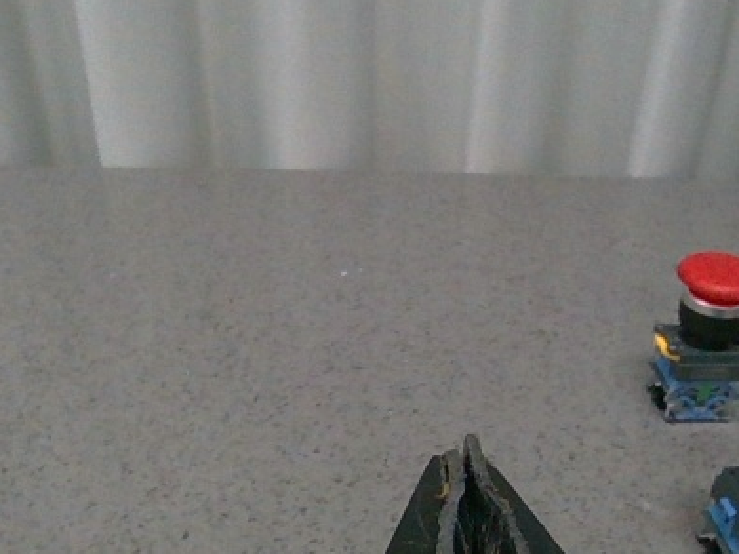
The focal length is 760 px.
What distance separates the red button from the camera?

about 34.1 cm

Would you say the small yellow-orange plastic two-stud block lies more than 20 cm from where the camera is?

not found

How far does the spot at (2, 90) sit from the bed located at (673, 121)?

not visible

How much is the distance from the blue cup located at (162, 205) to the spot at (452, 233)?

not in frame

